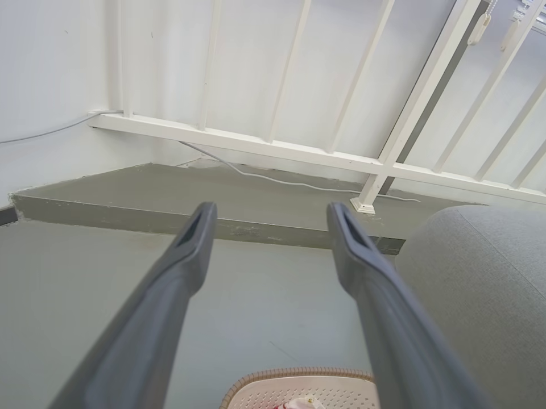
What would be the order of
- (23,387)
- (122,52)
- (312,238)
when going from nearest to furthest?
1. (23,387)
2. (122,52)
3. (312,238)

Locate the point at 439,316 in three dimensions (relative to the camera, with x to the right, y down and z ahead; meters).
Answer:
(0.321, 0.216, 0.546)

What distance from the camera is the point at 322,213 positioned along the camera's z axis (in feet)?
2.830

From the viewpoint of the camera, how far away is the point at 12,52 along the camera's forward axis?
44.7 cm

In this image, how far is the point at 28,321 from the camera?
464 mm

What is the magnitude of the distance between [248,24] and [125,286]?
2.456 feet

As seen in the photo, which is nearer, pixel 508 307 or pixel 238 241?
pixel 508 307

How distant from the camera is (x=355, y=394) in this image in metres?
0.445

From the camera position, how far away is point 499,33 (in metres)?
0.782

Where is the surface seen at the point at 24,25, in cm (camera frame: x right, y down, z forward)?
(-44.3, -32.1, 44.1)

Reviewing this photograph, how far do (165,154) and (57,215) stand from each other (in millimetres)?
340

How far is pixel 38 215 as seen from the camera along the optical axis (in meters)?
0.626

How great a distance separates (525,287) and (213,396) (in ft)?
1.755

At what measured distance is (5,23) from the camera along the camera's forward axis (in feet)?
1.367

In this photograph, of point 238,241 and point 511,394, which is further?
point 238,241

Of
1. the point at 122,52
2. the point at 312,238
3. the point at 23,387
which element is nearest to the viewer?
the point at 23,387

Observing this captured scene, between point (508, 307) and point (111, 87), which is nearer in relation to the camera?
point (508, 307)

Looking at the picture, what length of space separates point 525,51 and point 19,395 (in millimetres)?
1373

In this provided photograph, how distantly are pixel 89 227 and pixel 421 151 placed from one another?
43.61 inches

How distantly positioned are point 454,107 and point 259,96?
0.663 m

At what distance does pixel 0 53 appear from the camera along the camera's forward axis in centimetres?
43.3

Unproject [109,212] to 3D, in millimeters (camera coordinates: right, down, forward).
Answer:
(-399, 20, 655)

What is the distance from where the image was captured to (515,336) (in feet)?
1.380
